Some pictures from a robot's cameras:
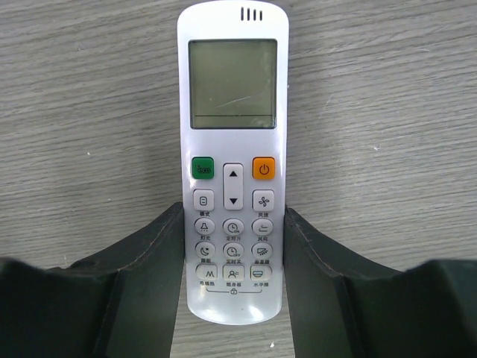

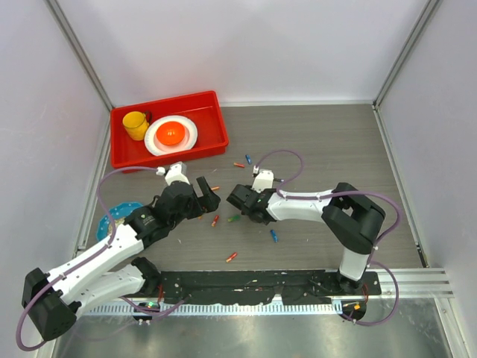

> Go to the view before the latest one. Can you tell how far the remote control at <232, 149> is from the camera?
About 12.4 cm from the camera.
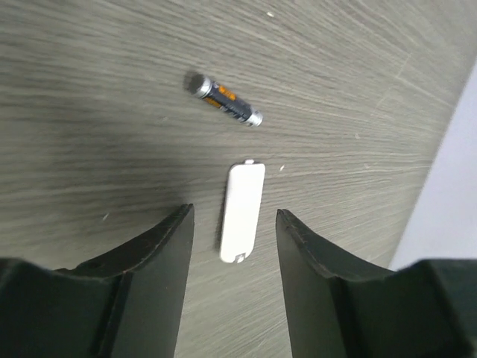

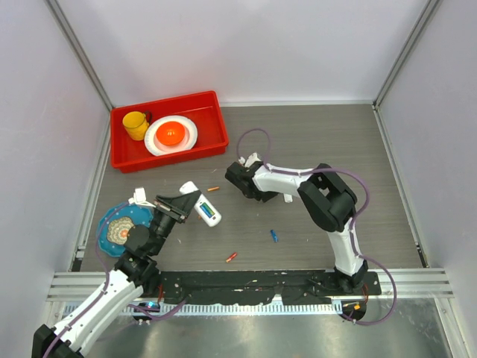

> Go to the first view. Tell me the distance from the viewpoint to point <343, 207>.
15.0 cm or so.
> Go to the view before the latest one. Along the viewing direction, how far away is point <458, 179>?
Maybe 44.8 cm.
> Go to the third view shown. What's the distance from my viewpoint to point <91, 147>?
The depth is 11.0 cm.
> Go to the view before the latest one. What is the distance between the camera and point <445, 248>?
46.7 cm from the camera.
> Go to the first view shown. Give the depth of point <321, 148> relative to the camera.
Maybe 14.5 cm.
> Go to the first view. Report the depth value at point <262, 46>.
Estimated at 11.7 cm.
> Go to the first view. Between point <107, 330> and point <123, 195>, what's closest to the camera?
point <107, 330>
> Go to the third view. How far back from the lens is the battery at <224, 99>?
The battery at <224, 99> sits about 13.2 cm away.
